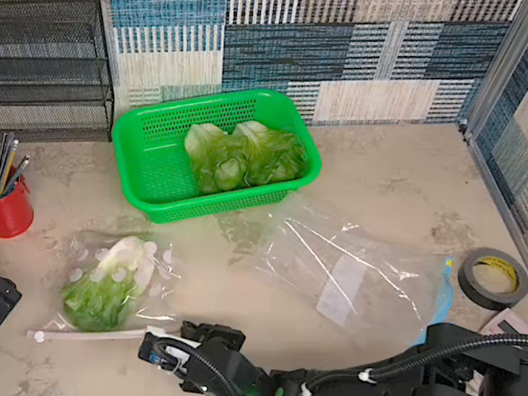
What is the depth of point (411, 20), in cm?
107.1
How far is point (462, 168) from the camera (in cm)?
116.7
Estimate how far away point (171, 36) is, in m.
1.090
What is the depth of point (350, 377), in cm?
58.6
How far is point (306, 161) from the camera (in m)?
1.064
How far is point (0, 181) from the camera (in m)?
1.032
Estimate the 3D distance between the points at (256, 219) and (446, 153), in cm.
46.3
